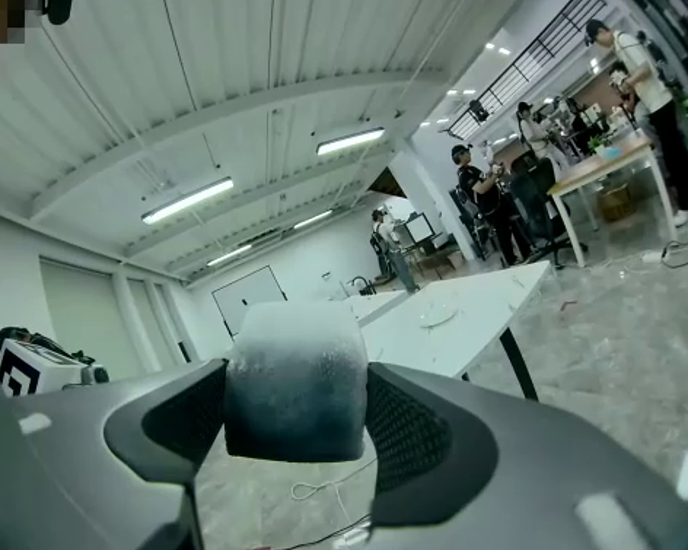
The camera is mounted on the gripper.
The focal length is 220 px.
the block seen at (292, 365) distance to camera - 0.10 metres
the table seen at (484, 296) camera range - 0.76 metres
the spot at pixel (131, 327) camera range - 2.46 metres
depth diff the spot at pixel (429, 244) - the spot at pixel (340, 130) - 2.05 metres
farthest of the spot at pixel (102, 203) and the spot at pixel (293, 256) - The spot at pixel (293, 256)
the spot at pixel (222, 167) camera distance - 2.35 metres
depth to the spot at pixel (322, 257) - 4.98 metres
